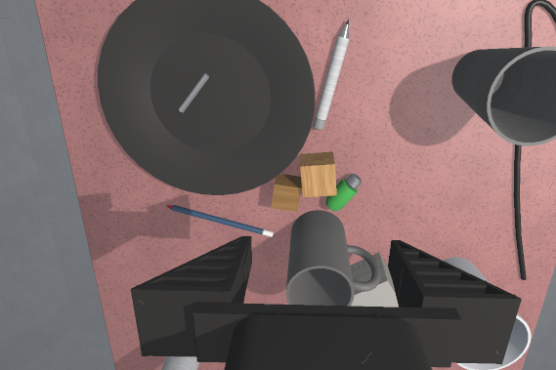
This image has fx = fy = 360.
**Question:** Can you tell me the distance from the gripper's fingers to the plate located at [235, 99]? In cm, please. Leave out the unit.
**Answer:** 28

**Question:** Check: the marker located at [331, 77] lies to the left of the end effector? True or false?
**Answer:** False.

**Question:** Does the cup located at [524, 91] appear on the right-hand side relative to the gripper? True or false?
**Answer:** True.

